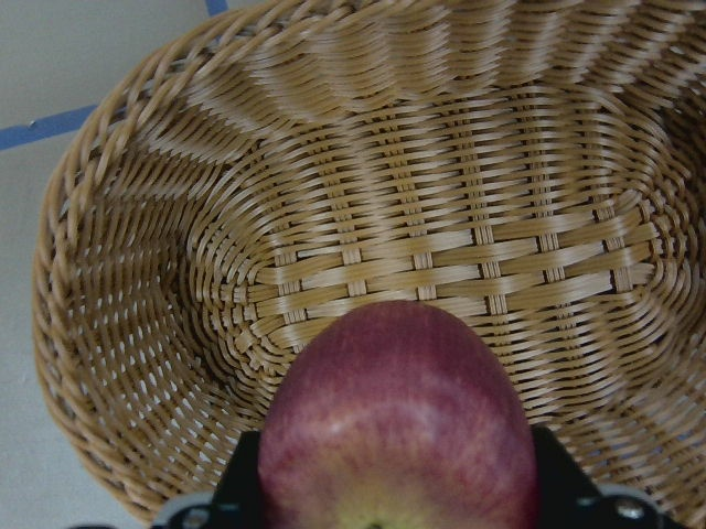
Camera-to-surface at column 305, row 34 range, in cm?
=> Approximately 18.2 cm.
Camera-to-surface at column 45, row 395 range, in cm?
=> Approximately 20.4 cm.
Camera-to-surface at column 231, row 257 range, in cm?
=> Approximately 25.2 cm.
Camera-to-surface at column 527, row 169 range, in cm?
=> Approximately 24.3 cm.
